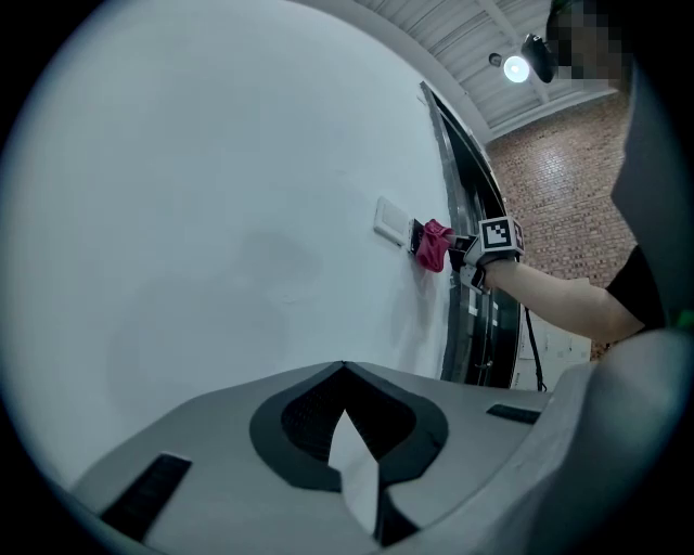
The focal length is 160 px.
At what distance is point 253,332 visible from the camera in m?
0.181

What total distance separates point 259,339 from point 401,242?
306 mm

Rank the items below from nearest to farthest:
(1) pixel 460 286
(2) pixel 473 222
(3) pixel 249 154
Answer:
(3) pixel 249 154, (1) pixel 460 286, (2) pixel 473 222

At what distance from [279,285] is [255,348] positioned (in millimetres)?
87

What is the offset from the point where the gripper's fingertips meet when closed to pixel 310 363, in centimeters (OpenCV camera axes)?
(-6.1, 7.5, 10.3)

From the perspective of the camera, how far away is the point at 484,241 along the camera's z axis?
26.4cm

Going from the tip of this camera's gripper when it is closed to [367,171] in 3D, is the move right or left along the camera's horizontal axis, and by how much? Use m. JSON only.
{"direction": "right", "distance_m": 0.033}

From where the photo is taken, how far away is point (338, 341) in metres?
0.240

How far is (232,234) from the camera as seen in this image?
180 mm

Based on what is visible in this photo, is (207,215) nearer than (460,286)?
Yes

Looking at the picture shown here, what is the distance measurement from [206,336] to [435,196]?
0.641 metres

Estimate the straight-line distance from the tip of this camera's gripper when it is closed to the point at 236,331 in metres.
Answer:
0.156

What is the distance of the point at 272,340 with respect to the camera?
0.192m

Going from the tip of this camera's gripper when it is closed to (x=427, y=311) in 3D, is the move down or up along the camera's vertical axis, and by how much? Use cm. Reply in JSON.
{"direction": "down", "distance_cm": 3.8}

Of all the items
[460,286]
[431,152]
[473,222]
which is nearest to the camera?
[460,286]

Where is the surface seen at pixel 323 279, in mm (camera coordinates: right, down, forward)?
(-36, 8, 240)

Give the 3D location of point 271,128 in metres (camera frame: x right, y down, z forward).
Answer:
(-0.135, -0.257, 0.216)

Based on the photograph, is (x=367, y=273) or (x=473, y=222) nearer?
(x=367, y=273)

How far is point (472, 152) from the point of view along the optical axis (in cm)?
105.1

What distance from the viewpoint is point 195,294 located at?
0.151 m

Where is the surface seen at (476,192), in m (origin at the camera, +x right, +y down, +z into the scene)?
(1.206, -0.767, 1.213)

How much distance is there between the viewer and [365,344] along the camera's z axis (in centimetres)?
26.4

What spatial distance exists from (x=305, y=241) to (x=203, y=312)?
163mm

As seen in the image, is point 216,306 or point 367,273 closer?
point 216,306

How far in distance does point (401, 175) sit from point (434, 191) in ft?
0.549

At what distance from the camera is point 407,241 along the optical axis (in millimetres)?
339

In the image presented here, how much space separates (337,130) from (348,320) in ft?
1.285
